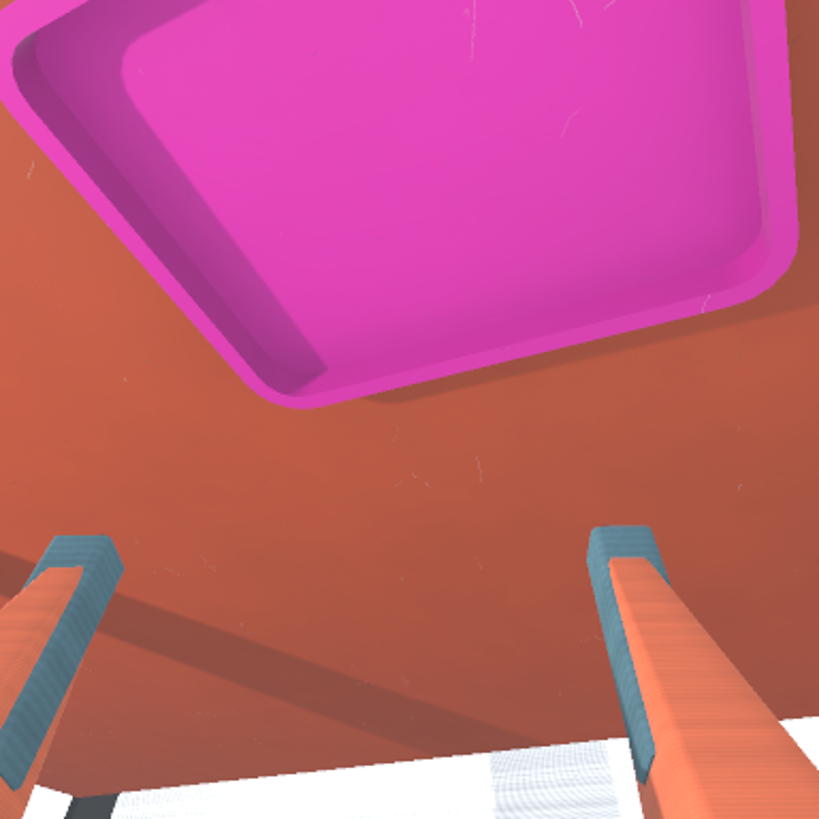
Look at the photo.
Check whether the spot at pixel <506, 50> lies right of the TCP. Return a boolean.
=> True
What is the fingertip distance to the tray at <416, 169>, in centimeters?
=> 11.8
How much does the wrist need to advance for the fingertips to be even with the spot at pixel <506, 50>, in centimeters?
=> 10.8
